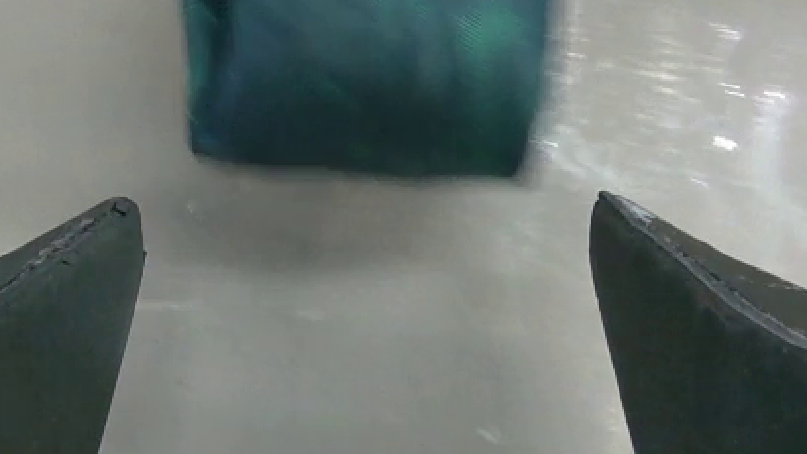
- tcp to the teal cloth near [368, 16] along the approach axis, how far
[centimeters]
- ~0.7 cm.
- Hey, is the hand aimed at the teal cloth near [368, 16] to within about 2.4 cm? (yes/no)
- No.
